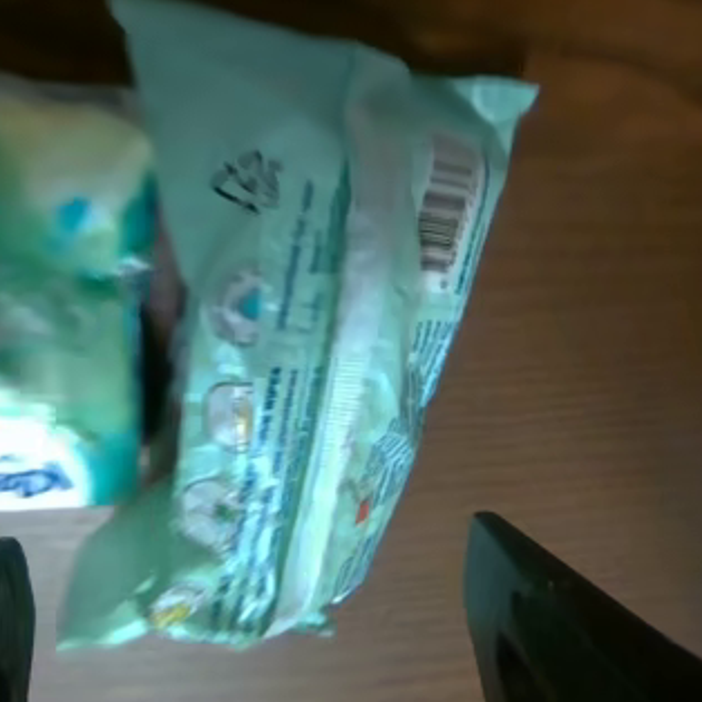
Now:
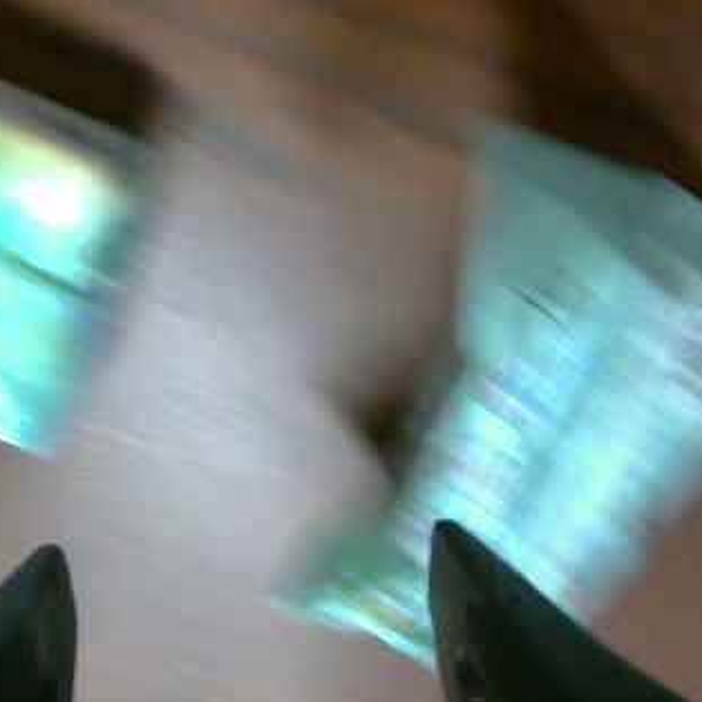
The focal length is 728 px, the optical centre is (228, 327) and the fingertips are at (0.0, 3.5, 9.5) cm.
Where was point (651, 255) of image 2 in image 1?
[365, 129]
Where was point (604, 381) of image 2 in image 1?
[355, 281]
